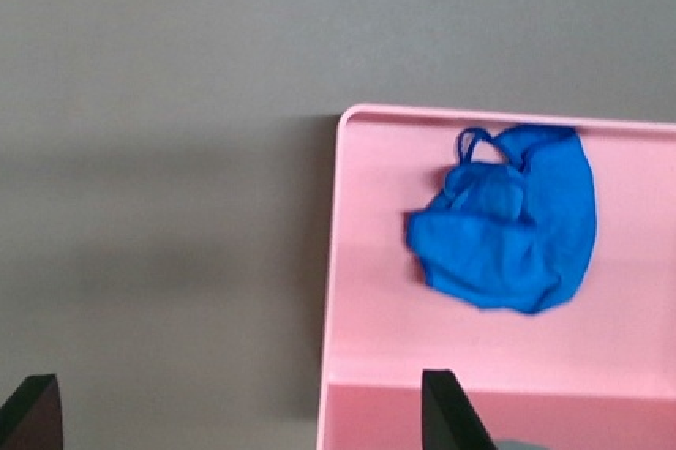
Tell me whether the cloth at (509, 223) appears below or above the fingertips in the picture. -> above
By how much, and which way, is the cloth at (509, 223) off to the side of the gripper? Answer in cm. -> right: 17.7
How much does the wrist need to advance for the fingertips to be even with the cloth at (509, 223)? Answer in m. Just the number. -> 0.273
